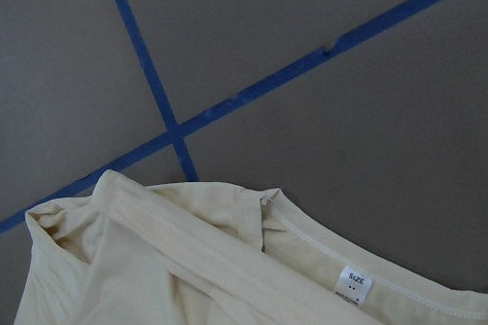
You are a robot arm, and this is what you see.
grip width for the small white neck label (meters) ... 0.020
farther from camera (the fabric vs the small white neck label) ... fabric
